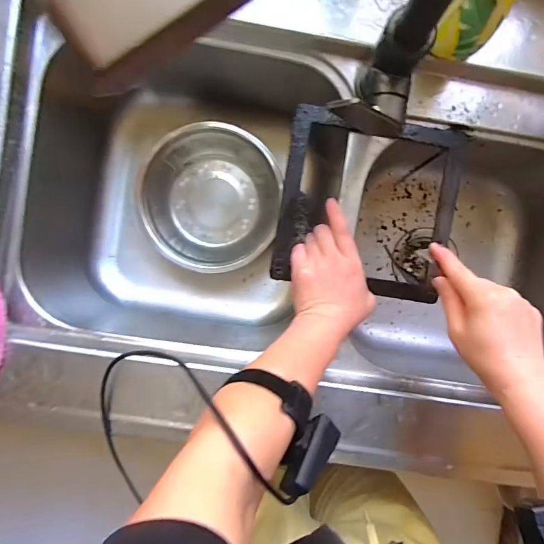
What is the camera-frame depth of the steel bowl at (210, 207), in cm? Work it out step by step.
Opposite edges: (210, 122), (210, 272)
Physical size parallel to the image plane ~ 22.9 cm
Apparent size = 272 - 122 = 150 px
Focal length ~ 400 px
Distance from the camera = focal length * physical size / apparent size = 400 * 22.9 / 150 = 61.1 cm
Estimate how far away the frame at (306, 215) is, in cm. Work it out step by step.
Opposite edges: (408, 122), (379, 296)
Physical size parallel to the image plane ~ 20.8 cm
Apparent size = sqrt((408 - 379)**2 + (296 - 122)**2) = 176 px
Distance from the camera = focal length * physical size / apparent size = 400 * 20.8 / 176 = 47.3 cm
